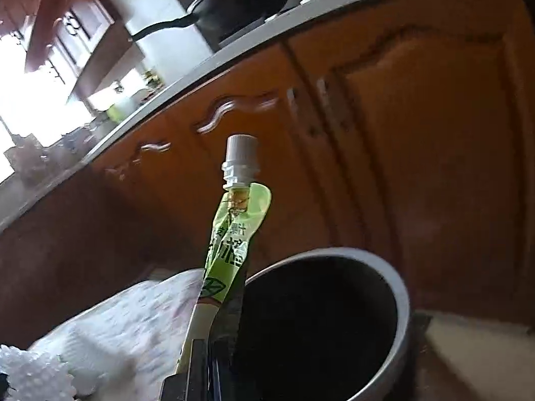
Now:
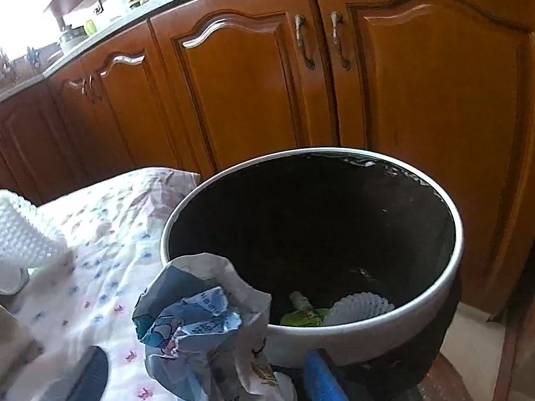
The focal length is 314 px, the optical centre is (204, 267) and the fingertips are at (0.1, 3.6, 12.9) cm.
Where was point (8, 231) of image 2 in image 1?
[84, 348]
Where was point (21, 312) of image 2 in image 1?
out of view
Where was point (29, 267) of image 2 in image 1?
[100, 373]
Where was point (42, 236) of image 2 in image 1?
[109, 349]
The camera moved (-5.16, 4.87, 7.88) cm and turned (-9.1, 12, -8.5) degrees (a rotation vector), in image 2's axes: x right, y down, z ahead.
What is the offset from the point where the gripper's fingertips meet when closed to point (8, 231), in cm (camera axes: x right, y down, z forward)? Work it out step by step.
Same point in image 1: (84, 348)
Lens distortion: too large to triangulate
Estimated depth ≈ 21.7 cm
Right of the camera ≈ -15.9 cm
Down from the camera ≈ -3.0 cm
Offset = (right, down, depth) - fingertips = (-15.9, -3.0, 21.7) - (0.1, 3.6, 12.9) = (-16.0, -6.6, 8.8) cm
Between the fingers? no
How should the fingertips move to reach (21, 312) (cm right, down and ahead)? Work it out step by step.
Same point in image 1: out of view, so can't triangulate
Estimated depth ≈ 23.2 cm
Right of the camera ≈ -15.6 cm
Down from the camera ≈ 3.8 cm
Offset = (right, down, depth) - fingertips = (-15.6, 3.8, 23.2) - (0.1, 3.6, 12.9) = (-15.7, 0.2, 10.3) cm
Between the fingers? no
